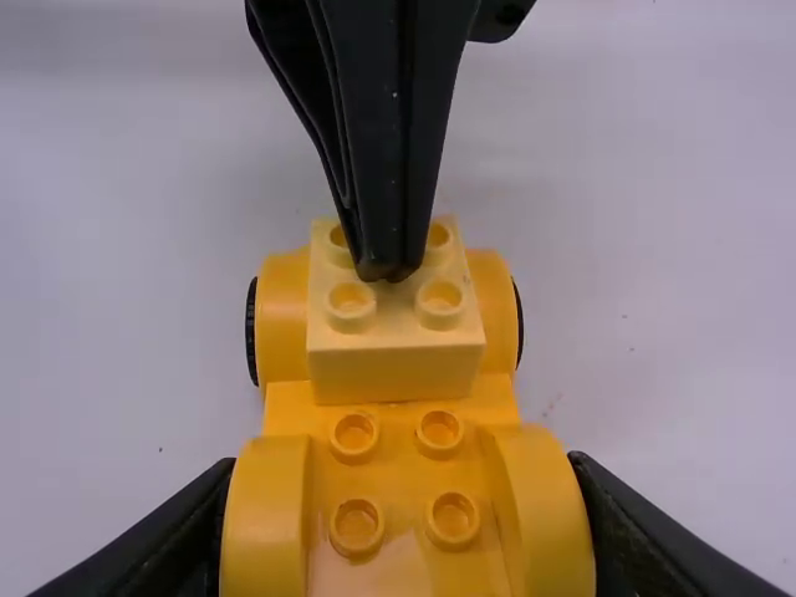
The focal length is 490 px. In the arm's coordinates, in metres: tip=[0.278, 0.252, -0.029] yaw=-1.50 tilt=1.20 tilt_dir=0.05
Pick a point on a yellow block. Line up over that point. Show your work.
Yellow block: pixel (407, 341)
Going straight down, the gripper lands at: (403, 483)
Gap right in the image ≈ -0.001 m
Gap up in the image ≈ 0.015 m
Image right, in the arm's axes = (cos(yaw), sin(yaw)) = (cos(-1.50), sin(-1.50)) = (0.071, -0.997)
Image up, in the arm's axes = (-sin(yaw), cos(yaw)) = (0.997, 0.071)
Move = gap right · image right + gap up · image up = -0.001 · (0.071, -0.997) + 0.015 · (0.997, 0.071) = (0.015, 0.002) m
Goal = tip + move = (0.278, 0.252) + (0.015, 0.002) = (0.293, 0.254) m
Length of the move = √(0.015² + 0.002²) = 0.015 m
Lined up to begin with (within 0.02 m)? 0.015 < 0.02, so yes
